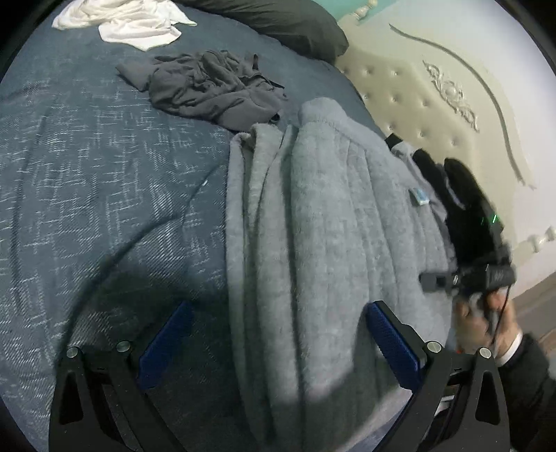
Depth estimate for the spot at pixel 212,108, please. Around 15.1 cm.
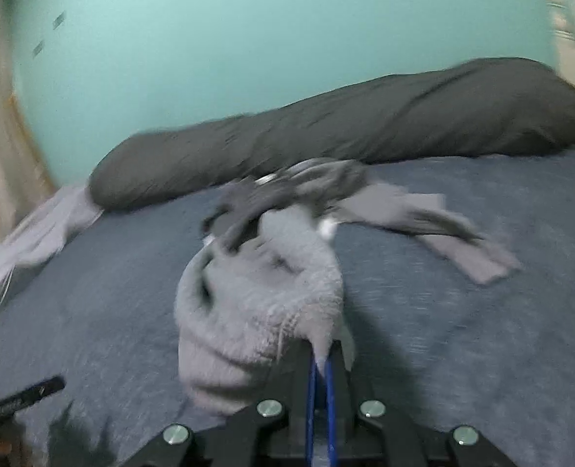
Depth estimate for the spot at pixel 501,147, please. Around 59.5 cm.
